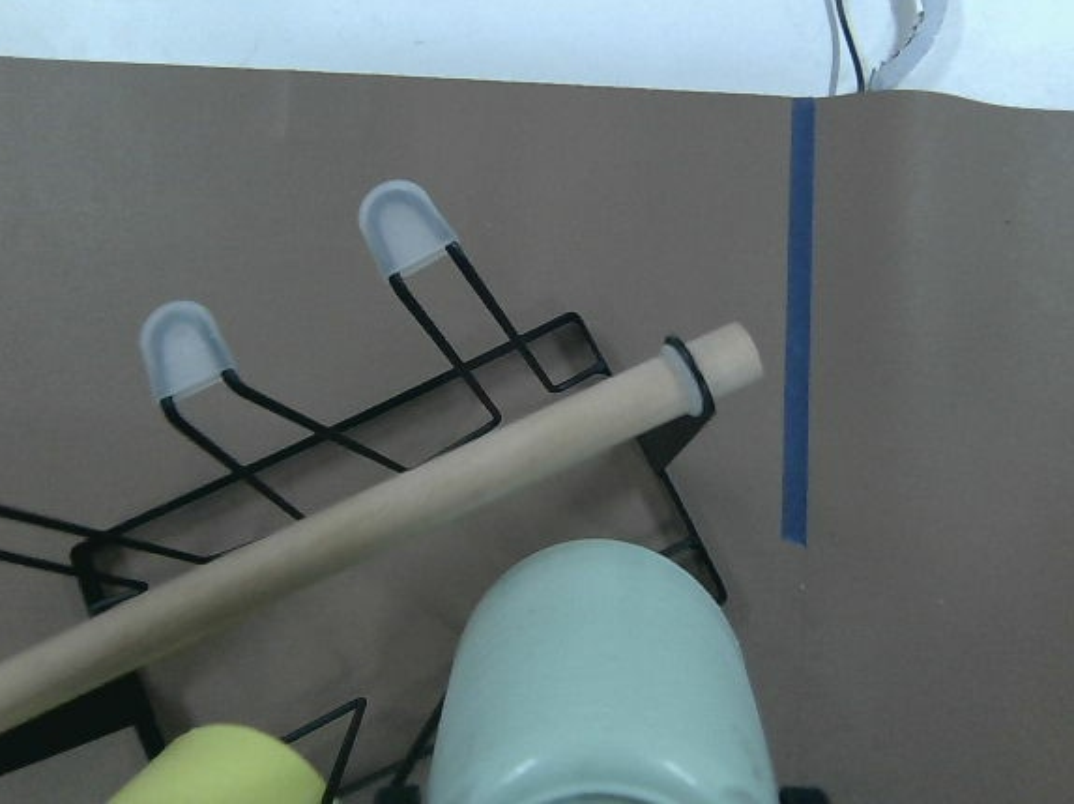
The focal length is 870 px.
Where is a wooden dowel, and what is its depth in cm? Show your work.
Position in the image: (354, 503)
Edge pixels: (294, 526), (319, 579)
Apparent span = √((319 − 294)² + (579 − 526)²) = 59 px
Actual span ≈ 1.2 cm
Depth = focal length × actual span ÷ apparent span = 870 × 1.2 ÷ 59 = 17.7 cm
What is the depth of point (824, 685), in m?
0.340
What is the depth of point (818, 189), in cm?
37.9
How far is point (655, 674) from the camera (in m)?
0.139
